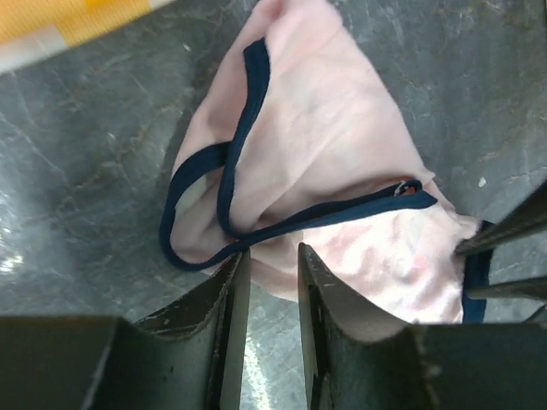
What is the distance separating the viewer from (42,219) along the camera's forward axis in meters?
0.11

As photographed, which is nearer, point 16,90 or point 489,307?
point 16,90

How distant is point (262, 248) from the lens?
147 millimetres

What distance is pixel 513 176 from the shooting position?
0.814 feet

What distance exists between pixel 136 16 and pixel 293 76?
0.06m

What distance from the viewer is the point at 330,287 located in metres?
0.10

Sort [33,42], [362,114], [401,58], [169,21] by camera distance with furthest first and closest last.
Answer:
1. [401,58]
2. [362,114]
3. [169,21]
4. [33,42]

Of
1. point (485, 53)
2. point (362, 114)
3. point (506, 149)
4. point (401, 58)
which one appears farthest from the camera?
point (506, 149)

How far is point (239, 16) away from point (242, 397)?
164 millimetres

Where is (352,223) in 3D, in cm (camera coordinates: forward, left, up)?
(16.0, -3.5, -0.8)

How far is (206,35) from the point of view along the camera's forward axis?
126 mm

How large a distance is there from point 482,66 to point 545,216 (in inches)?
3.84

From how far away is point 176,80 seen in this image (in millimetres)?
124

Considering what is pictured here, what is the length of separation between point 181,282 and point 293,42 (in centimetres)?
10.0

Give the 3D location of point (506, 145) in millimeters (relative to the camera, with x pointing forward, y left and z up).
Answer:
(236, -154, 39)

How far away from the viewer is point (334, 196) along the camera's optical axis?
15.4cm

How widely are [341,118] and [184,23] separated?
0.07m

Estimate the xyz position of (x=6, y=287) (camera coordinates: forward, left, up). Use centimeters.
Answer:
(11.2, 8.4, -2.6)

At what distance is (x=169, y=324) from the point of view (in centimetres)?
7.3

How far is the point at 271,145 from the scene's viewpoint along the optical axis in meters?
0.14

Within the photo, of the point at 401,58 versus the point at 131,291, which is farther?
the point at 401,58

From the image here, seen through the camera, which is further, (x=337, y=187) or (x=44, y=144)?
(x=337, y=187)

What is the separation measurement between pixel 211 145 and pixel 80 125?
0.137 ft
